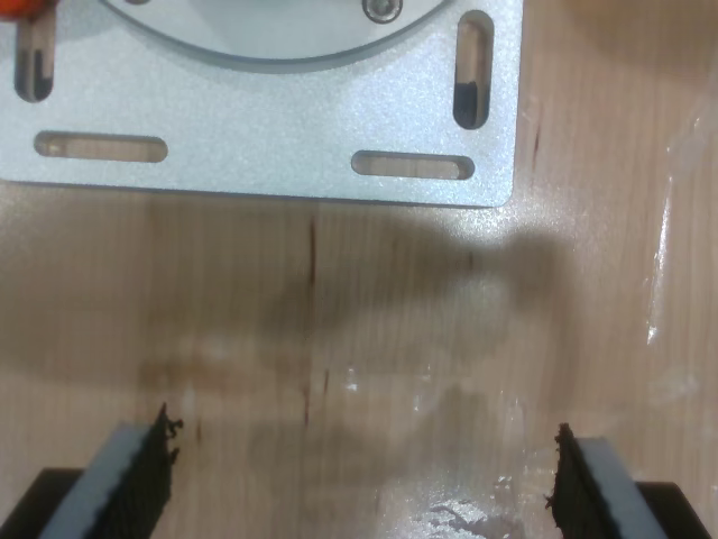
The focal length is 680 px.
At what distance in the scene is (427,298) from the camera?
0.608ft

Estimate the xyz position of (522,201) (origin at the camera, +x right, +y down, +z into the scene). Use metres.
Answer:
(0.042, -0.018, 0.186)

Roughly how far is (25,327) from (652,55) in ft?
0.595

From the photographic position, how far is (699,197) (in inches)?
7.49

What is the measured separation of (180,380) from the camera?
7.15 inches

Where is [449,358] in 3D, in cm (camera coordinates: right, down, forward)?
(2.2, 2.5, 18.7)

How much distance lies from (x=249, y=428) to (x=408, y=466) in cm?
4.5

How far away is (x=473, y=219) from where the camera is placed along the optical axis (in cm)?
18.5

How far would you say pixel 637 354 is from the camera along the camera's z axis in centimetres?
19.1

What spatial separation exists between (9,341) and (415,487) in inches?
4.48

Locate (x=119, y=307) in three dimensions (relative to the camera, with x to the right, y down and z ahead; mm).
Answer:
(-65, 10, 179)

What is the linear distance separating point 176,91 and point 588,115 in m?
0.109

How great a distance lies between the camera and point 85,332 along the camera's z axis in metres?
0.179

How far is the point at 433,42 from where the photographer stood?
6.90 inches

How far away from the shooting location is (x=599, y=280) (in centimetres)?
18.9

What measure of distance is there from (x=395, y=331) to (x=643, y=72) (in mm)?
98

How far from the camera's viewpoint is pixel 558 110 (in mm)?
186
